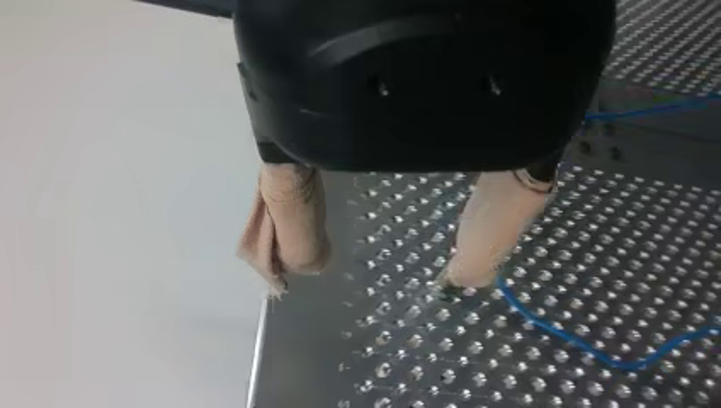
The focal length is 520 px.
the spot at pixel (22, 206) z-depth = 31 centimetres
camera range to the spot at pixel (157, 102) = 39 centimetres
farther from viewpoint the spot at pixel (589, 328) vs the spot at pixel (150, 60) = the spot at pixel (150, 60)
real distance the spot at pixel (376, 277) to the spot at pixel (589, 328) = 15 centimetres
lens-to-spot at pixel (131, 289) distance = 30 centimetres
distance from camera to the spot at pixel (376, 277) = 34 centimetres
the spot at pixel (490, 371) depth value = 32 centimetres
